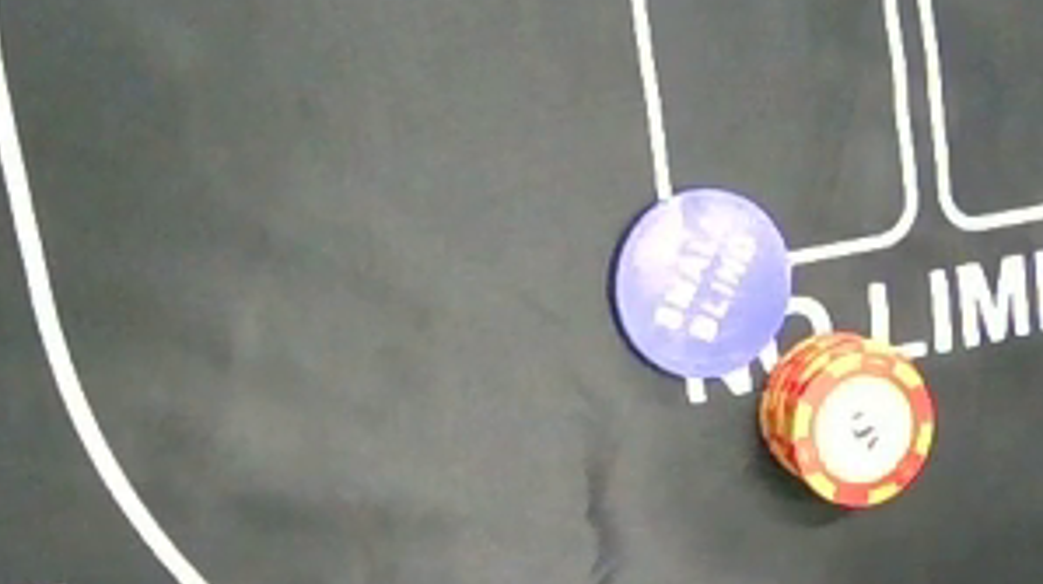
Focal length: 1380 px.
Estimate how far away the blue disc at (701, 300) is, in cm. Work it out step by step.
Physical span ≈ 4.7 cm
Opposite edges: (701, 190), (701, 375)
Span in the image = 375 − 190 = 185 px
Depth = focal length × physical span / span in the image = 1380 × 4.7 / 185 = 35.1 cm
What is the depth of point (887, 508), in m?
0.376
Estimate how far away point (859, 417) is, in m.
0.350
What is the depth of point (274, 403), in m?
0.329
